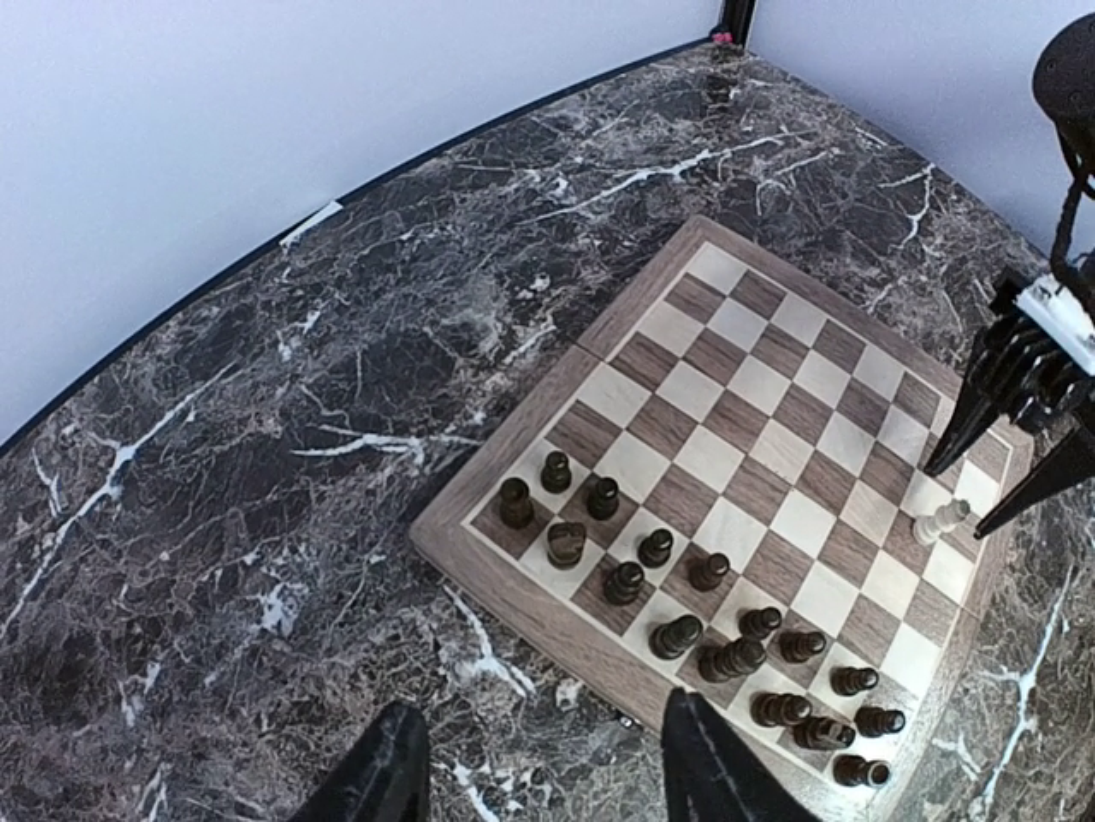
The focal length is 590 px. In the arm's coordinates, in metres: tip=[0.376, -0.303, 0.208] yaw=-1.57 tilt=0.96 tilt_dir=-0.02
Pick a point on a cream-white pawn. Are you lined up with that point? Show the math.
Cream-white pawn: pixel (929, 526)
Spot straight below the gripper: (537, 728)
Gap right in the picture ≈ 0.211 m
Gap up in the picture ≈ 0.079 m
Picture right, in the arm's axes = (cos(yaw), sin(yaw)) = (cos(-1.57), sin(-1.57)) = (0.001, -1.000)
Picture up, in the arm's axes = (-sin(yaw), cos(yaw)) = (1.000, 0.001)
Move = gap right × picture right + gap up × picture up = 0.211 × (0.001, -1.000) + 0.079 × (1.000, 0.001) = (0.079, -0.211) m
New position = tip + move = (0.376, -0.303) + (0.079, -0.211) = (0.455, -0.514) m
Distance to move = √(0.079² + (-0.211)²) = 0.225 m
Lined up (within 0.02 m)? 0.225 ≥ 0.02, so no
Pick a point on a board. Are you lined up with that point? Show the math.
Board: pixel (762, 420)
Spot straight below the gripper: (537, 728)
Gap right in the picture ≈ 0.126 m
Gap up in the picture ≈ 0.152 m
Picture right, in the arm's axes = (cos(yaw), sin(yaw)) = (cos(-1.57), sin(-1.57)) = (0.001, -1.000)
Picture up, in the arm's axes = (-sin(yaw), cos(yaw)) = (1.000, 0.001)
Move = gap right × picture right + gap up × picture up = 0.126 × (0.001, -1.000) + 0.152 × (1.000, 0.001) = (0.152, -0.126) m
New position = tip + move = (0.376, -0.303) + (0.152, -0.126) = (0.528, -0.429) m
Distance to move = √(0.152² + (-0.126)²) = 0.197 m
Lined up (within 0.02 m)? 0.197 ≥ 0.02, so no
